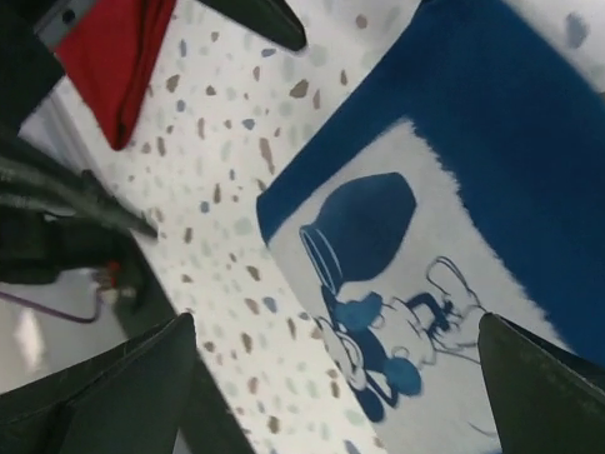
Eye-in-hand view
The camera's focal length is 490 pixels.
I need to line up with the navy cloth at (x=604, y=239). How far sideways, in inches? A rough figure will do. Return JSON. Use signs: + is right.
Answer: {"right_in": 5}
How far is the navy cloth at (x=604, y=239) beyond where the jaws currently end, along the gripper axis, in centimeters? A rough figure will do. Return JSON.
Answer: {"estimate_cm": 6}
